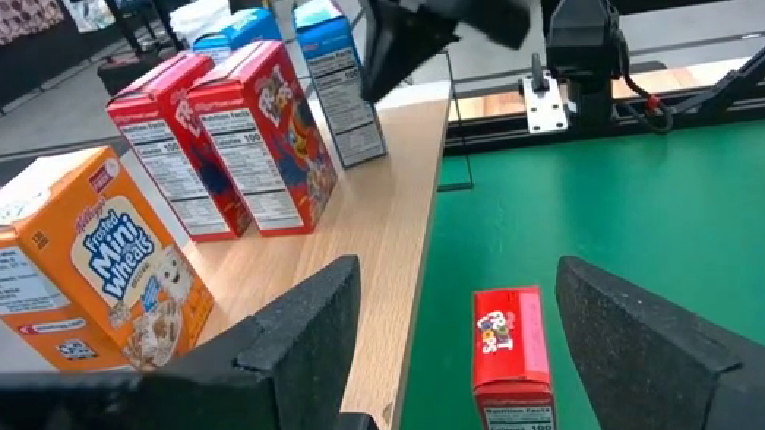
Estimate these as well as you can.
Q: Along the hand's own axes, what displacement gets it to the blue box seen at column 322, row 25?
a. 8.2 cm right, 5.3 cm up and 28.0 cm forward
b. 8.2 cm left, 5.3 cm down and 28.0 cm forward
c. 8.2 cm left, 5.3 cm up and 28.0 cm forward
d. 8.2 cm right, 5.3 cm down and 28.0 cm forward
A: c
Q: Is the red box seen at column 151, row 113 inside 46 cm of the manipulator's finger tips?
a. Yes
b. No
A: a
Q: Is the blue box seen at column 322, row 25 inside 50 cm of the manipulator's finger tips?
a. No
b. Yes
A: b
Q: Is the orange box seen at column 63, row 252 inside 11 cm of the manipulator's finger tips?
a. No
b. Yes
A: a
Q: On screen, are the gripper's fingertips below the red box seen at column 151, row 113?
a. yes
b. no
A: a
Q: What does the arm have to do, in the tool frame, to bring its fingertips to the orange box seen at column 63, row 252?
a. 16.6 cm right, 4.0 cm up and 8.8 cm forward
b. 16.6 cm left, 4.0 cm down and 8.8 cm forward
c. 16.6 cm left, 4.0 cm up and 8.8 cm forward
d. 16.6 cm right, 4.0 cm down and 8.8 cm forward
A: b
